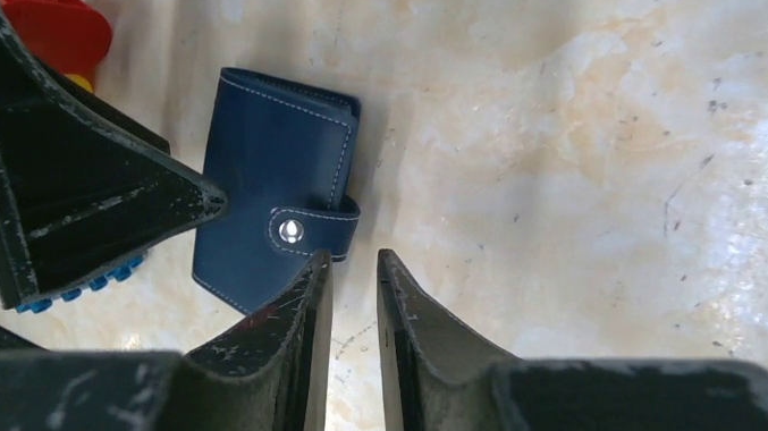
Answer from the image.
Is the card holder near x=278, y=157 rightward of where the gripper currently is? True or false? false
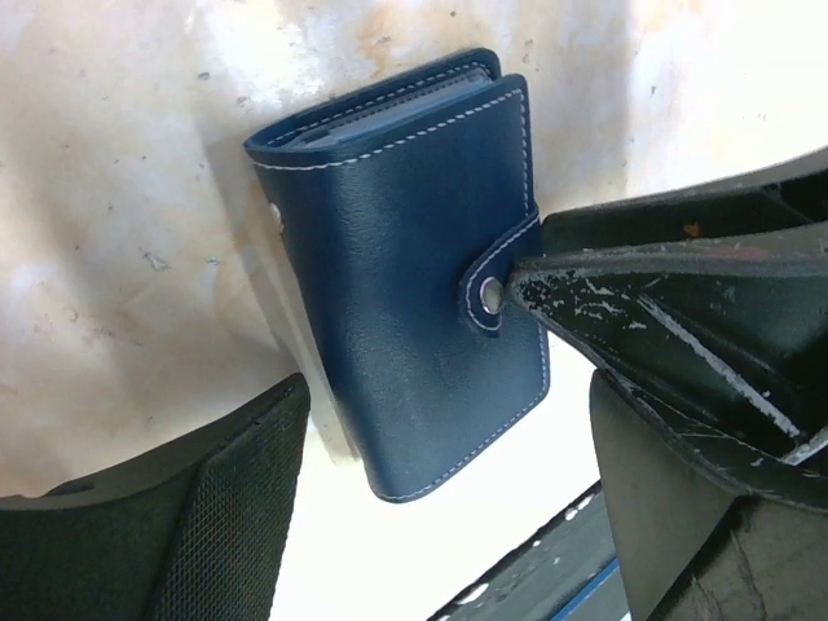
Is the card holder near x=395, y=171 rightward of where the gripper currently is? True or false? false
